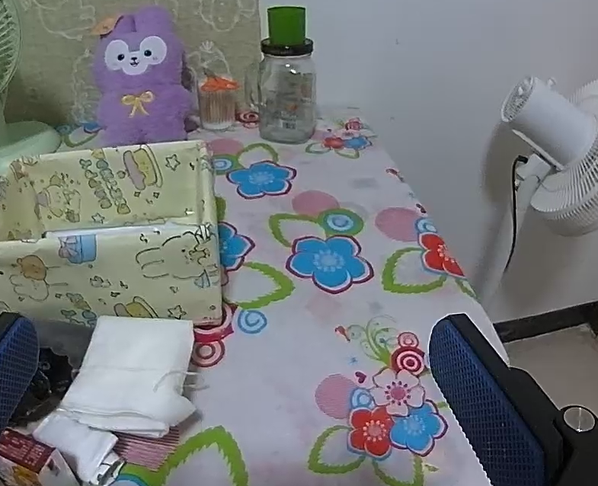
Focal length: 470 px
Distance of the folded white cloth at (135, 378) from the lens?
267 millimetres.
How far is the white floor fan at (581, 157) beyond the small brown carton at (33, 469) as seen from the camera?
458 millimetres.
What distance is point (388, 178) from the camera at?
579 millimetres.
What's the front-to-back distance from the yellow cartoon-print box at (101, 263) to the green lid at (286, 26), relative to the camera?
257 millimetres.
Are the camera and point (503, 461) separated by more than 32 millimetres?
Yes.
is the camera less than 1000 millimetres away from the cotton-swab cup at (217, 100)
Yes.
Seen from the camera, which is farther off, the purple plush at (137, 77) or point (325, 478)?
The purple plush at (137, 77).
